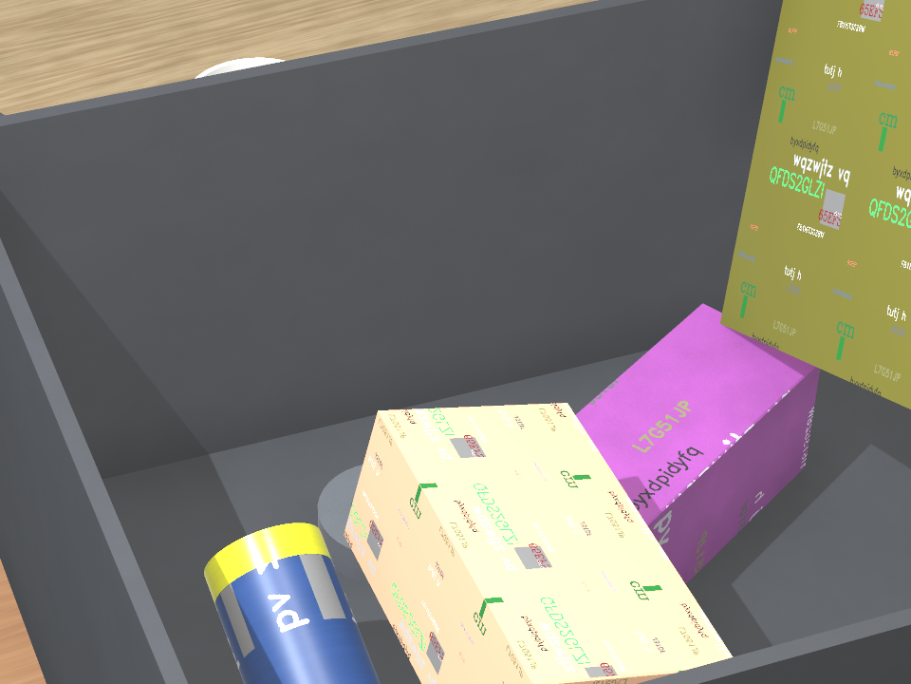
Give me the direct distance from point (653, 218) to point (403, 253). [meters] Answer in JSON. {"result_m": 0.13}
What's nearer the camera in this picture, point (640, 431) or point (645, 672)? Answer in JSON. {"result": "point (645, 672)"}
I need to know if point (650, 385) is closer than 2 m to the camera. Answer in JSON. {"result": true}
